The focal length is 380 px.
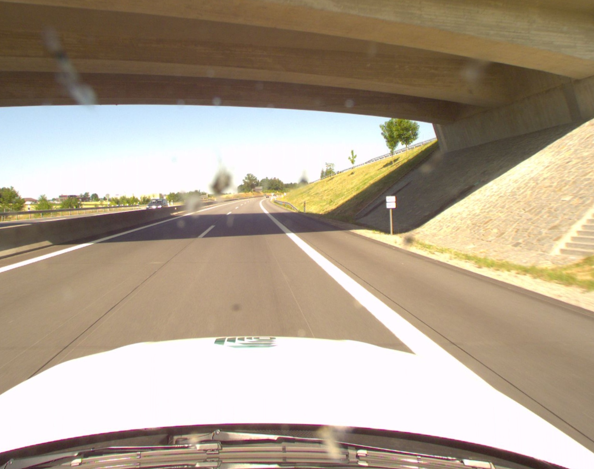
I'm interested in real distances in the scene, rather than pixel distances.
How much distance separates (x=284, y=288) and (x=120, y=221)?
593 inches

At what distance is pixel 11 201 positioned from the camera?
221ft

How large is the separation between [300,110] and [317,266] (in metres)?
17.4

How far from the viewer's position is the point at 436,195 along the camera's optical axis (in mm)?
22481

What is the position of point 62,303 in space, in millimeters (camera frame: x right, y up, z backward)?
(-3454, -1006, -5200)

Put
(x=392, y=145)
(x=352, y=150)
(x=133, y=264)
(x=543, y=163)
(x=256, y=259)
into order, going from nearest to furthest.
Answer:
(x=133, y=264), (x=256, y=259), (x=543, y=163), (x=392, y=145), (x=352, y=150)

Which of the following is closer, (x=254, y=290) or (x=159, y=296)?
(x=159, y=296)

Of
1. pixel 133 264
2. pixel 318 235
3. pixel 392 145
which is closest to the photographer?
pixel 133 264

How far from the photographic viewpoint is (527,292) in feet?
21.4

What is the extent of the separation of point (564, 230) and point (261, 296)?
1008 centimetres

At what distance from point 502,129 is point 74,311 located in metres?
25.5

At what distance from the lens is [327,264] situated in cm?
897

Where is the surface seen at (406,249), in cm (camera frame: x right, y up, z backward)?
(296, -36, -1141)

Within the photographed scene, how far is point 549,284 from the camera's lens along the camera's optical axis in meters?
7.25

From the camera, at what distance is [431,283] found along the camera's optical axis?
7.07 m

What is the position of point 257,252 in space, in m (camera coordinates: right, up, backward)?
(-1.17, -0.48, -10.39)

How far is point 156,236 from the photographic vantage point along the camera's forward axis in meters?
14.5

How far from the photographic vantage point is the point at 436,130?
3083 centimetres

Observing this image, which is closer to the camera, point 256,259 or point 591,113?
point 256,259

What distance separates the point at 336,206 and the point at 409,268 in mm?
31494

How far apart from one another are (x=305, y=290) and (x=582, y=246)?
8.82 meters

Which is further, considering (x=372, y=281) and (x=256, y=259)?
(x=256, y=259)

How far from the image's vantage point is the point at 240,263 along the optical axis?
28.6 ft
